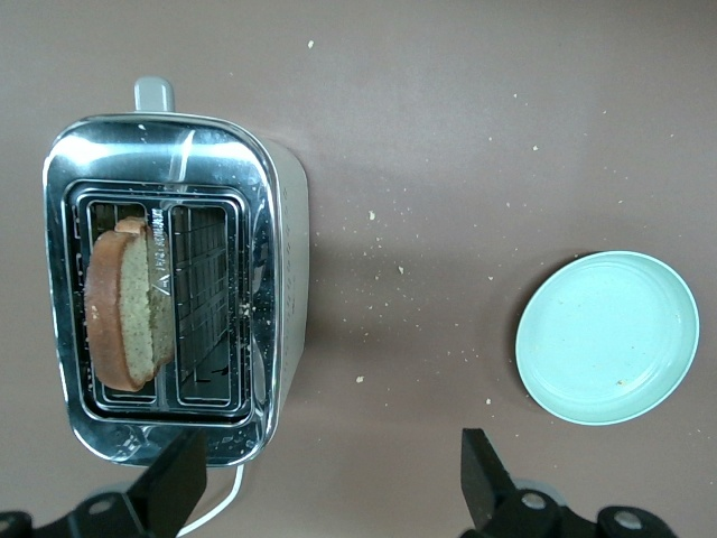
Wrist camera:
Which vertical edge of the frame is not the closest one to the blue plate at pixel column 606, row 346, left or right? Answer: left
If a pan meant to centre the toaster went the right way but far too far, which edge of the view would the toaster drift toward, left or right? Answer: right
